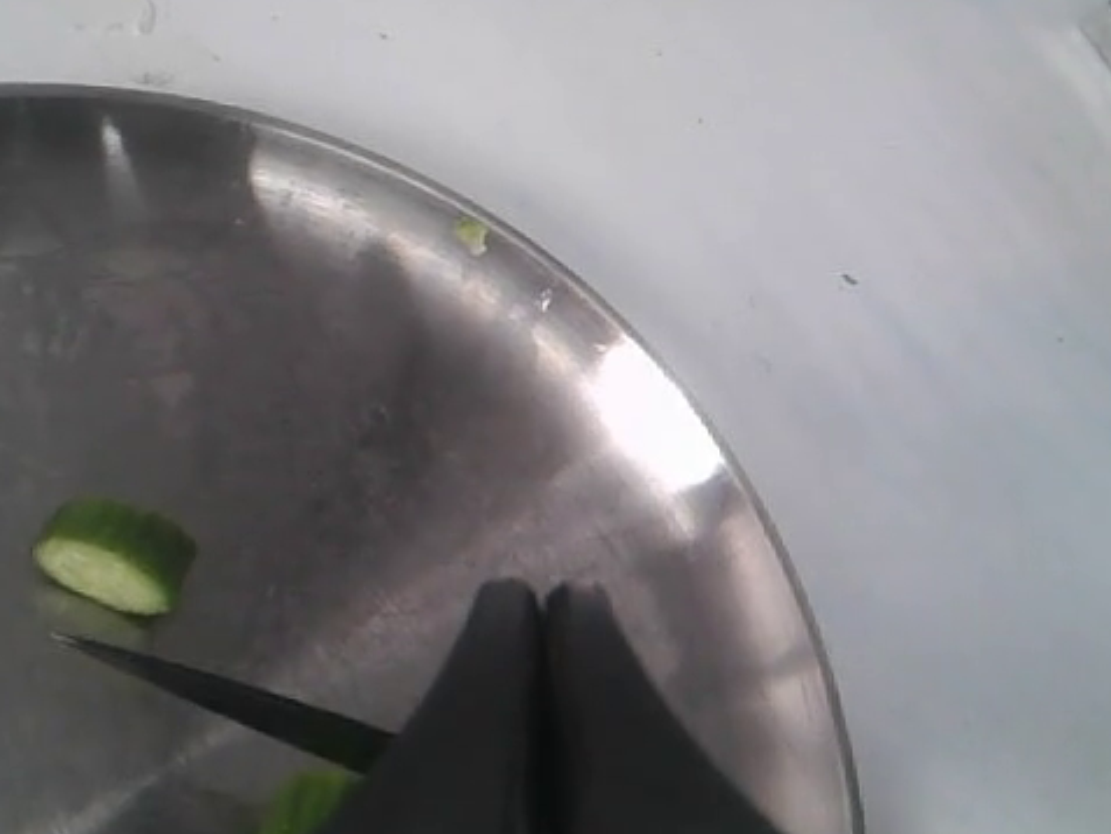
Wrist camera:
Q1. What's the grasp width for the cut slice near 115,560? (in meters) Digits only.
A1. 0.024

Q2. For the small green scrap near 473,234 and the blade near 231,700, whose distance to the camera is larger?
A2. small green scrap

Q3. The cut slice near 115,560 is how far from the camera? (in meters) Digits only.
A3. 0.193

